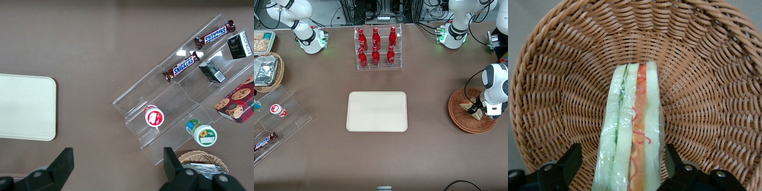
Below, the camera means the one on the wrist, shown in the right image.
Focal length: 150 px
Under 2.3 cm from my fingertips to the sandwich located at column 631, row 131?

Nope

